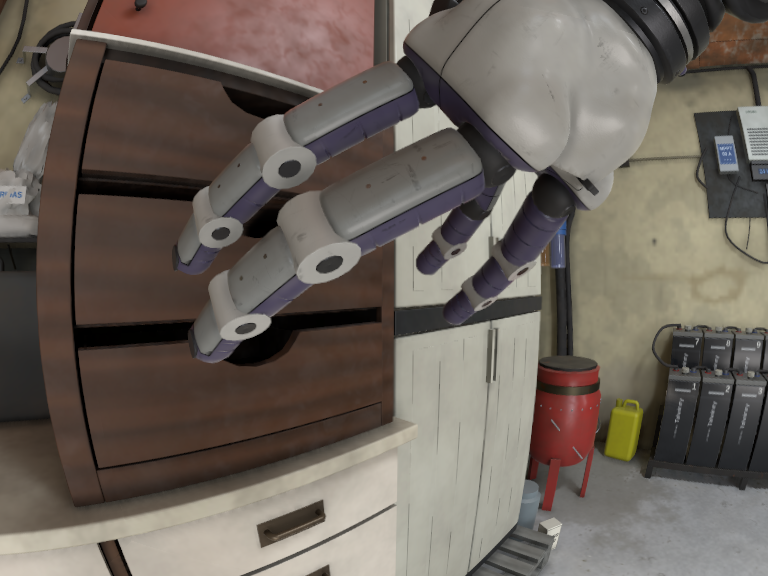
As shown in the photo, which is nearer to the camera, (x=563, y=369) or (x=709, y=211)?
(x=563, y=369)

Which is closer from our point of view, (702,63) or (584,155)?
(584,155)

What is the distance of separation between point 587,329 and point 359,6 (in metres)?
2.358

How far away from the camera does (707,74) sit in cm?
150.6

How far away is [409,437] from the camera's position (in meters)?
0.605

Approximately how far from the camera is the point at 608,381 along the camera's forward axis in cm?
215.5

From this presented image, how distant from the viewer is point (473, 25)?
0.392ft

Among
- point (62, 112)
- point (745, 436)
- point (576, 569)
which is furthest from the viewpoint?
point (745, 436)

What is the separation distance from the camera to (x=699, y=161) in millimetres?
1639

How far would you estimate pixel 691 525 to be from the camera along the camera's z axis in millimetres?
1066

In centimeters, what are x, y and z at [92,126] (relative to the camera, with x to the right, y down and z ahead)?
(-30.5, -16.9, 28.1)

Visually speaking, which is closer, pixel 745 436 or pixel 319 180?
pixel 319 180

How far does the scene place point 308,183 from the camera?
0.488m

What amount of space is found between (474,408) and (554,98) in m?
0.862

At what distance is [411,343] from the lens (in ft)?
2.293

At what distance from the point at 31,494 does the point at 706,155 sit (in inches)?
117.25

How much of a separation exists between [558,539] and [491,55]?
1.797 meters

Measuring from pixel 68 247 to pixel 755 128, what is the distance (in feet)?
9.371

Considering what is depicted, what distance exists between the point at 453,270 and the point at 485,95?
679 millimetres

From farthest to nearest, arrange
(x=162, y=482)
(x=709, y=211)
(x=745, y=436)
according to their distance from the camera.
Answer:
(x=709, y=211)
(x=745, y=436)
(x=162, y=482)

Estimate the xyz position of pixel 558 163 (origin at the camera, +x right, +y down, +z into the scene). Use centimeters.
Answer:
(7.9, -5.6, 15.1)

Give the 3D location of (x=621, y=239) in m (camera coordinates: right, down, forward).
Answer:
(1.553, -0.317, 2.093)

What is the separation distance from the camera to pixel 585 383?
148.1 cm
